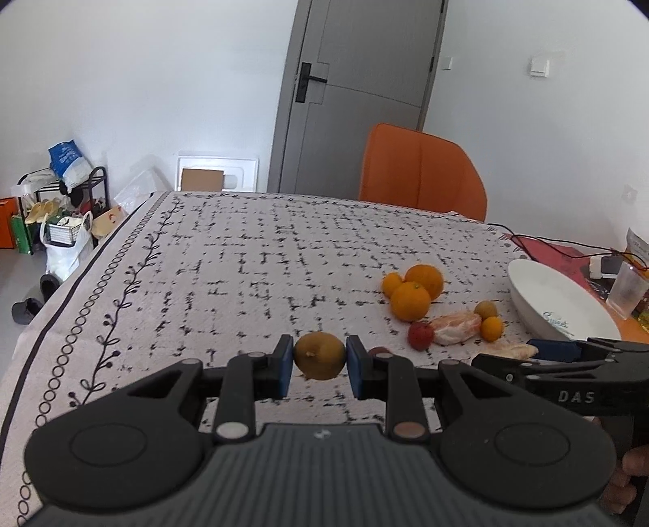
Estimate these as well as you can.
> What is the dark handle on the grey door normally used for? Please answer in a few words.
Opening and closing the door
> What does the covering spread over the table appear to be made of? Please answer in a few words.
Patterned fabric
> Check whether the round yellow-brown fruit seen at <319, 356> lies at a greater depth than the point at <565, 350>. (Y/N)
N
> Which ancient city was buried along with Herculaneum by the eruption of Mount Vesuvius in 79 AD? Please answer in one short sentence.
The ancient city of Pompeii was buried by that eruption.
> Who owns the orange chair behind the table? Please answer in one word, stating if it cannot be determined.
Indeterminable
